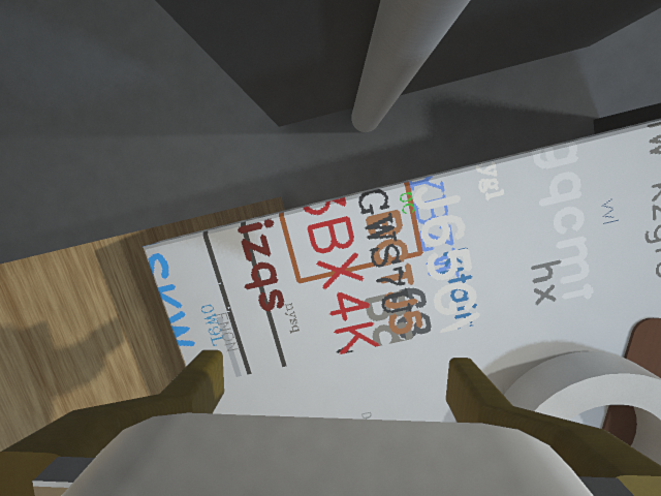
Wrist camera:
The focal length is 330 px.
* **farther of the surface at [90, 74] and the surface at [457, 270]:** surface at [90, 74]
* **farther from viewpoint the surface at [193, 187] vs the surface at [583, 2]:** surface at [193, 187]
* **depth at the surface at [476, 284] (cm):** 20
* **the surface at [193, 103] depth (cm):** 104
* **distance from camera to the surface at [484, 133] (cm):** 105
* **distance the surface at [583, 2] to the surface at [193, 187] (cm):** 107
